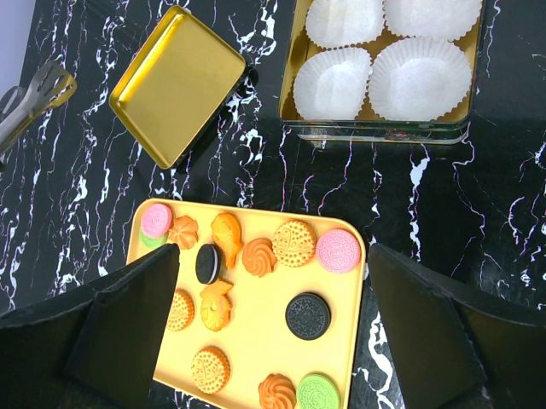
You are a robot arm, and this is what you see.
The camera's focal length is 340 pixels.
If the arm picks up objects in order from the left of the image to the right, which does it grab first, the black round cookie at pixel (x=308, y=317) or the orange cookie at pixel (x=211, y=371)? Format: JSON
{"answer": "the orange cookie"}
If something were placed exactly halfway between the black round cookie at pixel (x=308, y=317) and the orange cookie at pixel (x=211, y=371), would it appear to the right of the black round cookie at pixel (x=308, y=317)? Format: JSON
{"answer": "no"}
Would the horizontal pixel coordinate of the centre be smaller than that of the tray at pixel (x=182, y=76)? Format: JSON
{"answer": "no"}
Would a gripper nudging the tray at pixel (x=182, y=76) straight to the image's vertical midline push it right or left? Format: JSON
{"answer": "right"}
